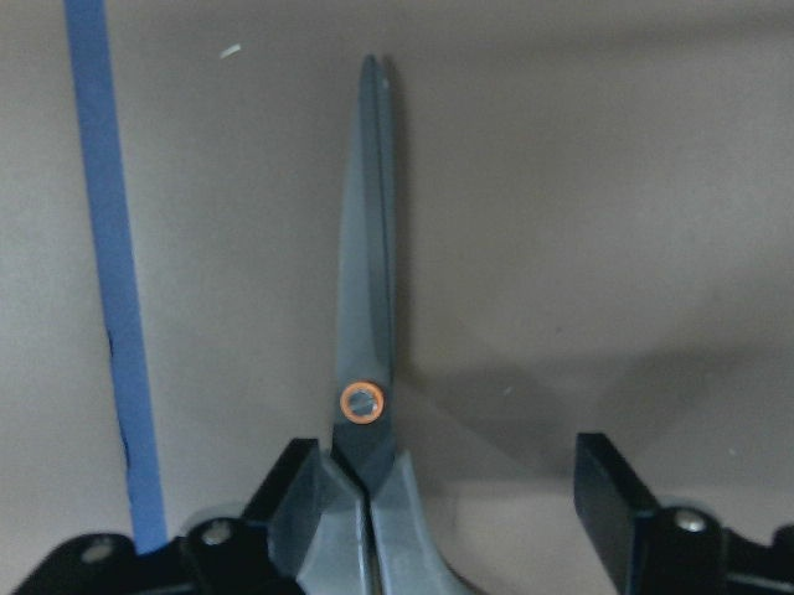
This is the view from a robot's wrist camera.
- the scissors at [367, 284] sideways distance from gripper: Left: 0.021 m
